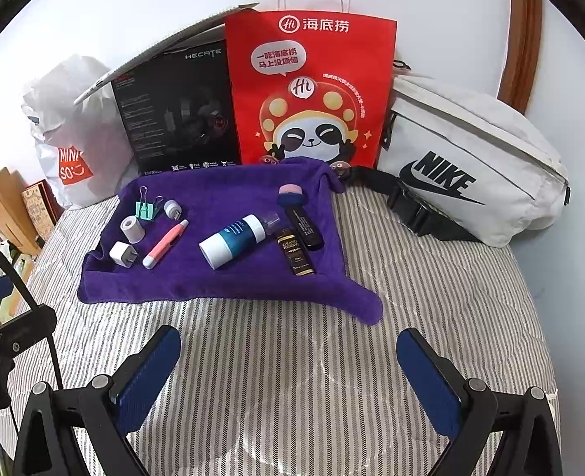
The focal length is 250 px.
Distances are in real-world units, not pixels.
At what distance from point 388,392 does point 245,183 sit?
346mm

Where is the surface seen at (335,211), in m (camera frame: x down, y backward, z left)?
(-0.039, -0.368, -0.064)

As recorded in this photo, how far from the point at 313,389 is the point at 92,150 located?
47.9 cm

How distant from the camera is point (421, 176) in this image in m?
0.347

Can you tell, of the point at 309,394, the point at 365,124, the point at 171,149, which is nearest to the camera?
the point at 309,394

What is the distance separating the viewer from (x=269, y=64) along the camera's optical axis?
11.43 inches

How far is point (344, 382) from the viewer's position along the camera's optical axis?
0.693ft

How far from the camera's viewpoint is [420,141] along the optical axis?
1.059 feet

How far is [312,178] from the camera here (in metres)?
0.377

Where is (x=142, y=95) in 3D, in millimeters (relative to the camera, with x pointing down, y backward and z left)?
(-238, -313, 242)

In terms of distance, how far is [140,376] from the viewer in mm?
66

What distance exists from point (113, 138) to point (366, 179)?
1.484ft

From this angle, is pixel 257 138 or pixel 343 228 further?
pixel 257 138

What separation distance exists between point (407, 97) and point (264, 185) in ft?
0.864

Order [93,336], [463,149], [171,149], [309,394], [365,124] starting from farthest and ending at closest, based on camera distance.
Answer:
[171,149] → [365,124] → [463,149] → [93,336] → [309,394]

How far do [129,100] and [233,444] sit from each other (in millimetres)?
498

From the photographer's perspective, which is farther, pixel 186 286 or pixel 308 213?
pixel 308 213

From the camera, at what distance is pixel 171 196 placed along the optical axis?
0.389 meters

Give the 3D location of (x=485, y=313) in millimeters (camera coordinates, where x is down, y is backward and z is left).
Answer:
(93, -247, -252)

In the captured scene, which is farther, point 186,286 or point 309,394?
point 186,286

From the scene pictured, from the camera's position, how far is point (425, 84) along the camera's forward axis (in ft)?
0.916

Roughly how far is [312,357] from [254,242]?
14.9 centimetres

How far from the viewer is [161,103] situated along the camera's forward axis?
32.9 cm
